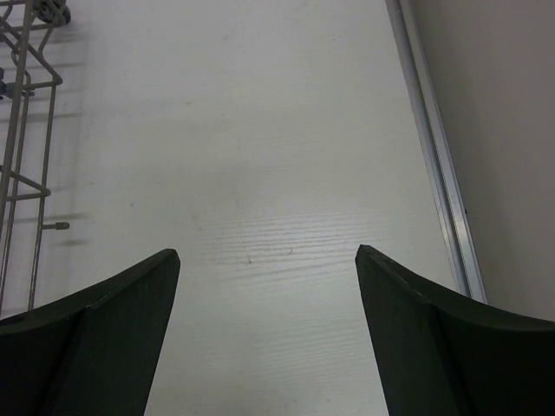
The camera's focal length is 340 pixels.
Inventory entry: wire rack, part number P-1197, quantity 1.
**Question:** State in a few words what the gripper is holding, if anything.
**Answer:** Nothing; it's empty.

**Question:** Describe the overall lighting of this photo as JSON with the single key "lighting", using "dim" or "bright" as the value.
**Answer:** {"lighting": "dim"}

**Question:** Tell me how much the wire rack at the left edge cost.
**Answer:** The photo can't show what the wire rack cost.

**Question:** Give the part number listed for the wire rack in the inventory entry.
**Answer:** The part number listed for the wire rack is P-1197.

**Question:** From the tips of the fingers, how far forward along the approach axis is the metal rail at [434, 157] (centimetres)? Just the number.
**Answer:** 19.0

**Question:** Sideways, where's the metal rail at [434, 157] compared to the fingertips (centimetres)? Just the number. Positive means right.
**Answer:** 16.9

